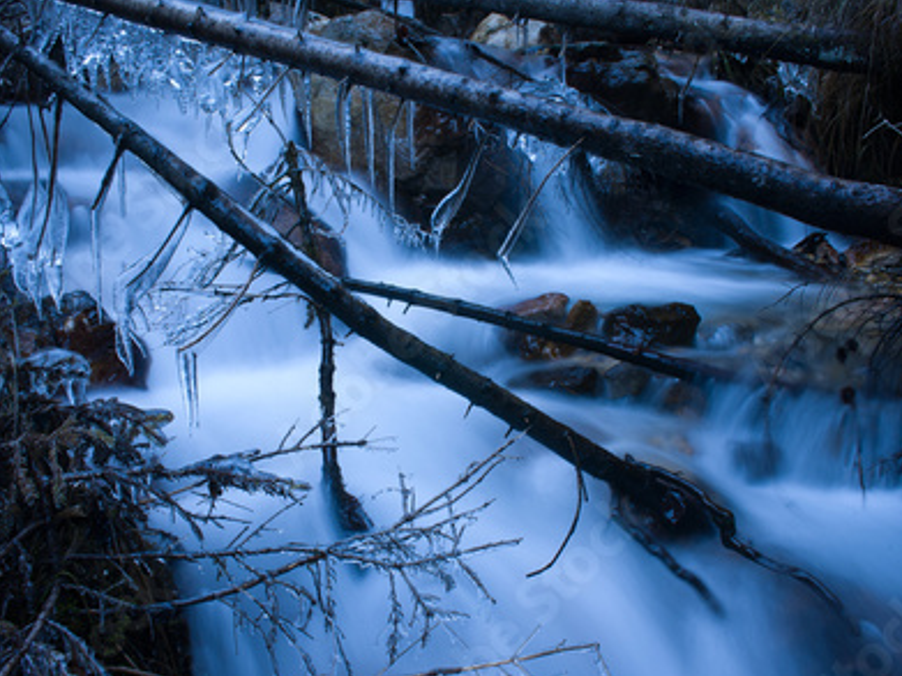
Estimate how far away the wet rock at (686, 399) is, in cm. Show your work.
Endpoints: (660, 400), (707, 400)
True size ≈ 25.8 cm
Apparent size = 707 - 660 = 47 px
Focal length ≈ 700 px
Depth = focal length × true size / apparent size = 700 × 25.8 / 47 = 384.3 cm
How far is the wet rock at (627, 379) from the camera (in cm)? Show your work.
Endpoints: (603, 377), (652, 377)
True size ≈ 27.8 cm
Apparent size = 652 - 603 = 49 px
Depth = focal length × true size / apparent size = 700 × 27.8 / 49 = 397.1 cm
